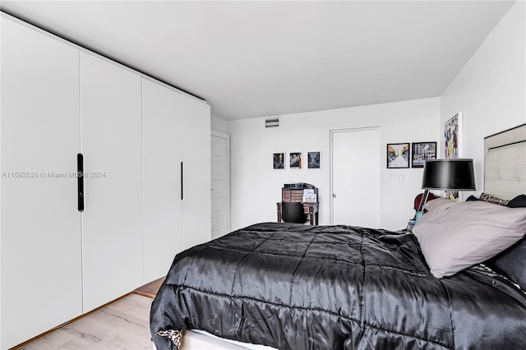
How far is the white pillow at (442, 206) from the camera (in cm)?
206.8
